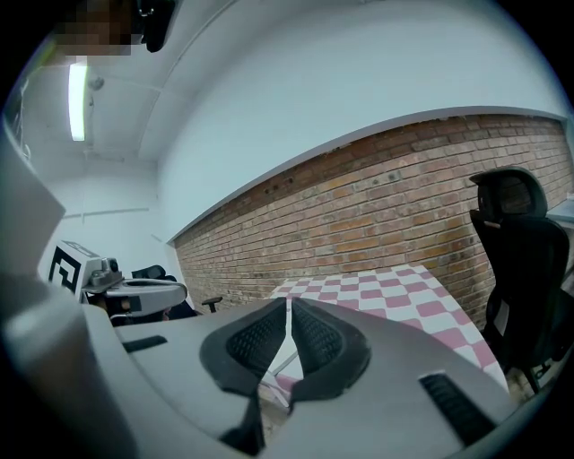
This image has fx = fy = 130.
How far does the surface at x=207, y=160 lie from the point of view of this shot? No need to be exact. In camera coordinates, the surface at x=207, y=160 has a depth of 1.02 m.
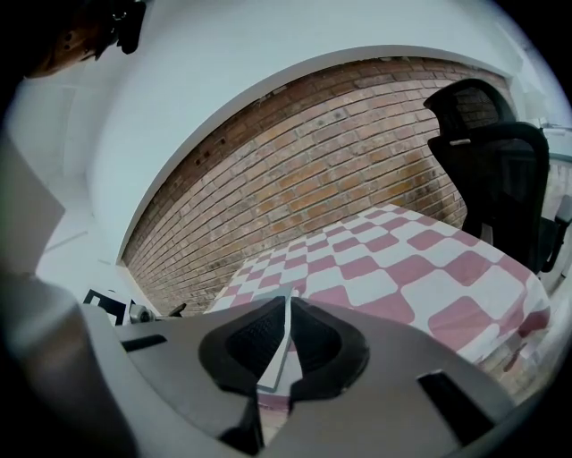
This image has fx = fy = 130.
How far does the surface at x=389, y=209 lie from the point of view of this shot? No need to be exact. In camera coordinates, the surface at x=389, y=209 has a depth of 0.47 m.
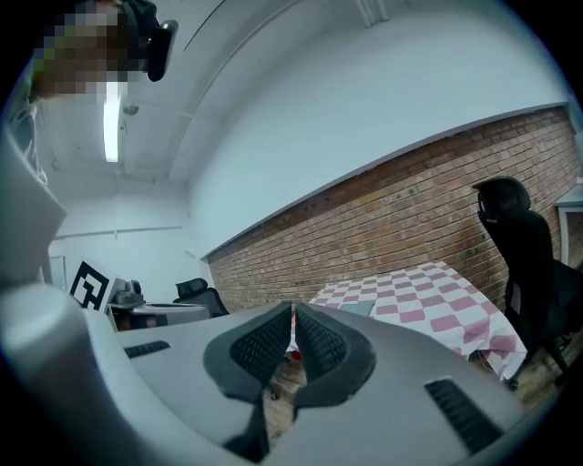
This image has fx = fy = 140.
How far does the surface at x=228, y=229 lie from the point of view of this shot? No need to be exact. In camera coordinates, the surface at x=228, y=229 has a depth of 1.58 m.
